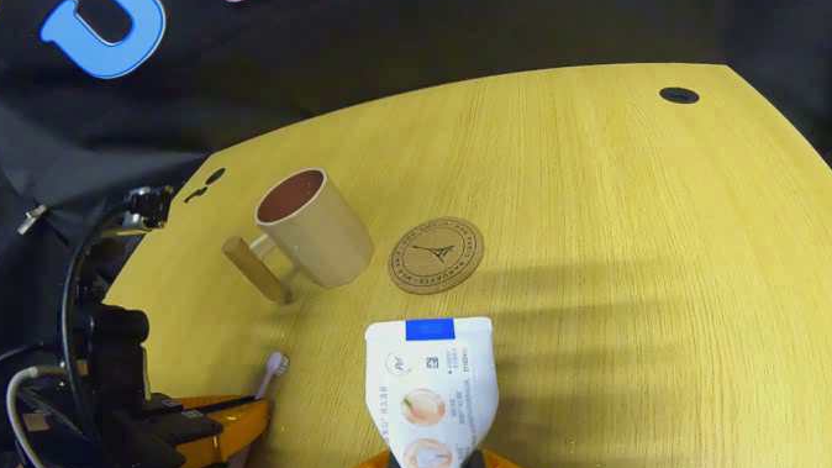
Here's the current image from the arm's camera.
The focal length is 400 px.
Toward the toothpaste in the image: is the coaster at [436, 256] moved up or down?
[A] down
[B] up
[A]
Image-space vertical direction needed to move the toothpaste onto the cup: up or down?
[A] up
[B] down
[A]
Using the coaster at [436, 256] as the baseline, is the toothpaste closer to the camera or farther from it?
[A] farther
[B] closer
[B]
The cup is the target. Does the toothpaste need to go farther from the camera or closer to it to reach it? Select one.
[A] farther
[B] closer
[A]
